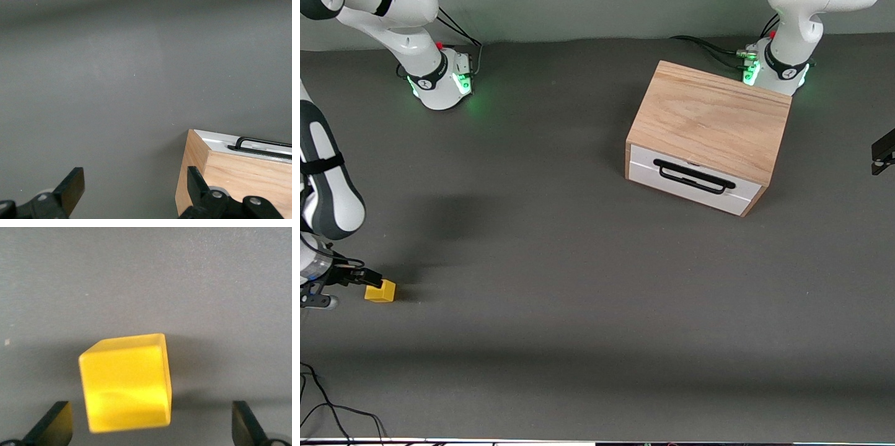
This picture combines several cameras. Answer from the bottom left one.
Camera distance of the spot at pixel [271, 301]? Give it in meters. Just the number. 0.195
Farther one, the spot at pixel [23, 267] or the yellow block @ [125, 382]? spot at pixel [23, 267]
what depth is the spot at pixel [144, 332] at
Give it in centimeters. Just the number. 20.7
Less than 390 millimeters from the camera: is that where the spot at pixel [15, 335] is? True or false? true
